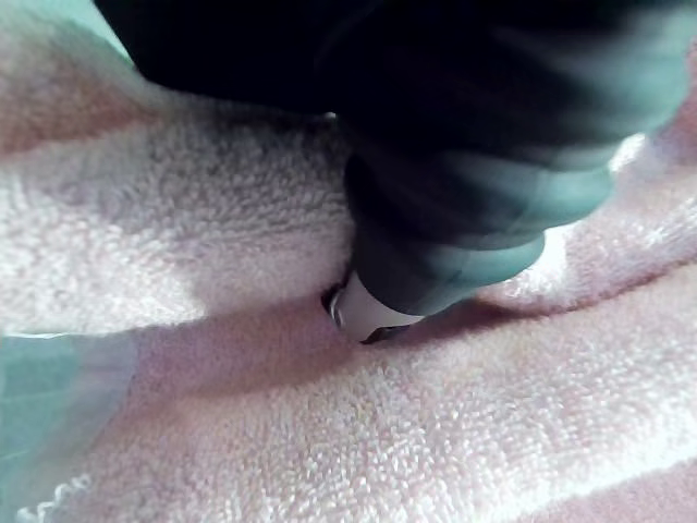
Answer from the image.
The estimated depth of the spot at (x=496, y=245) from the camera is 7.7 cm.
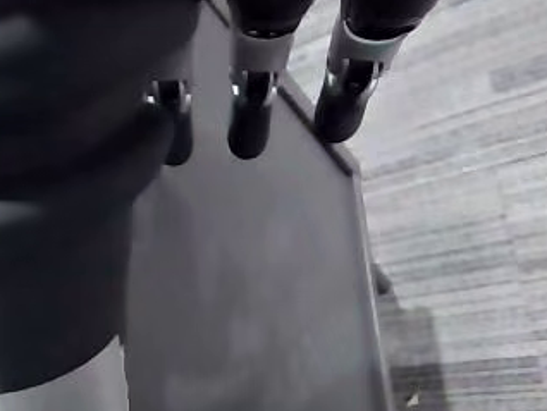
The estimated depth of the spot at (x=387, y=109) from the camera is 77.6 cm.
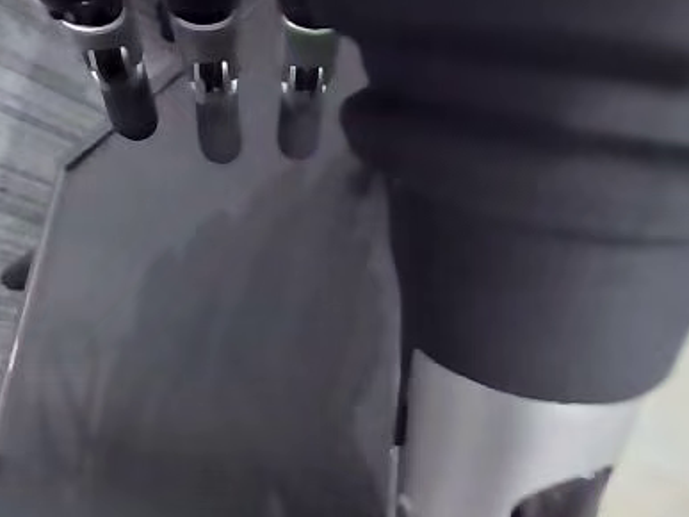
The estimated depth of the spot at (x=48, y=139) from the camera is 61.9 cm.
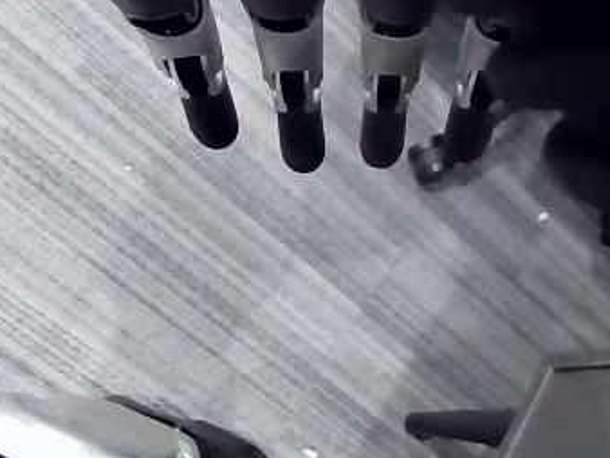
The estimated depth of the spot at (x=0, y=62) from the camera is 60.4 cm.
